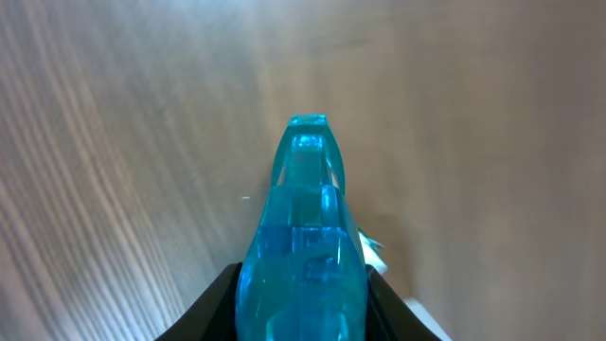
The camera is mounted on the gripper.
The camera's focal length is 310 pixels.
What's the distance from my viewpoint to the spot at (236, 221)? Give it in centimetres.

Roughly 27.9cm.

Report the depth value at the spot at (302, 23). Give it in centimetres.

Depth: 24.5cm.

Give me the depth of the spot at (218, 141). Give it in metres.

Depth: 0.256m.

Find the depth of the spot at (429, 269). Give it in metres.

Maybe 0.340m.

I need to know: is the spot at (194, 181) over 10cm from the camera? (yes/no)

Yes

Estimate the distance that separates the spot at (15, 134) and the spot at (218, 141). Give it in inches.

About 5.7in, straight-line.

